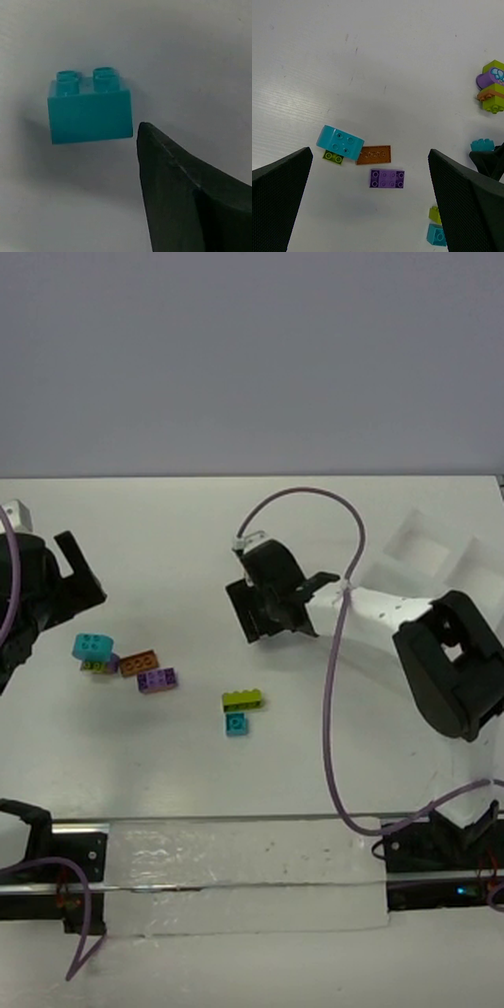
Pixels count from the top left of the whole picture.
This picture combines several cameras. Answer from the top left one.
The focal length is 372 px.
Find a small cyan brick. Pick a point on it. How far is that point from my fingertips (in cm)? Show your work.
Where the fingertips would meet: pixel (65, 129), depth ≈ 14.9 cm
Small cyan brick: pixel (91, 107), depth ≈ 13.9 cm
Forward = object depth - fingertip depth = 13.9 - 14.9 = -1.0 cm
Right of the fingertips ≈ 1.0 cm
Down from the fingertips ≈ -1.0 cm
Distance = sqrt(forward^2 + right^2 + down^2) = sqrt((-1.0)^2 + 1.0^2 + (-1.0)^2) = 1.7 cm
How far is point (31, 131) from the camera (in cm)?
17.0
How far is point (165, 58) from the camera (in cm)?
16.4
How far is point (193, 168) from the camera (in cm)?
9.5
